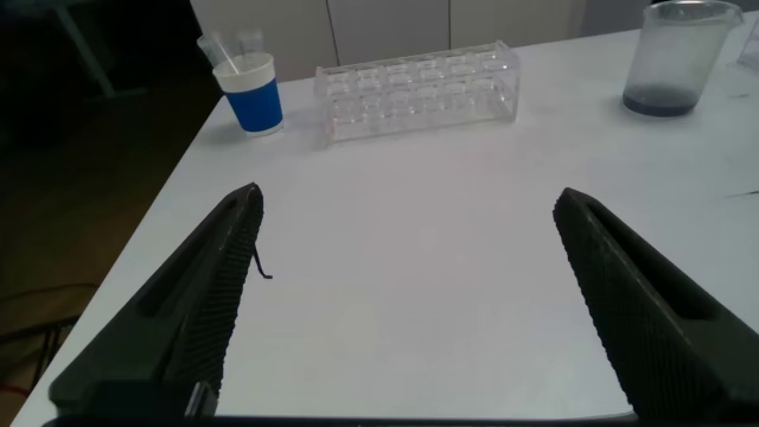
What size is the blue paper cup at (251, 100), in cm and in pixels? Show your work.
Real span ≈ 10.2 cm
Edge pixels: (240, 57), (260, 135)
Span in the image = sqrt((260 - 240)^2 + (135 - 57)^2) = 81 px
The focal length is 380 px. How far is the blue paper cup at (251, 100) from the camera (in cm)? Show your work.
Depth = focal length * real span / span in the image = 380 * 10.2 / 81 = 47.9 cm
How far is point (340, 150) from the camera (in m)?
0.470
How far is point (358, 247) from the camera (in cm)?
34.4
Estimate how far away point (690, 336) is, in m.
0.067
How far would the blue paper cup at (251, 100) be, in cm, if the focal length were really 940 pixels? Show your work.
Depth = focal length * real span / span in the image = 940 * 10.2 / 81 = 118.4 cm
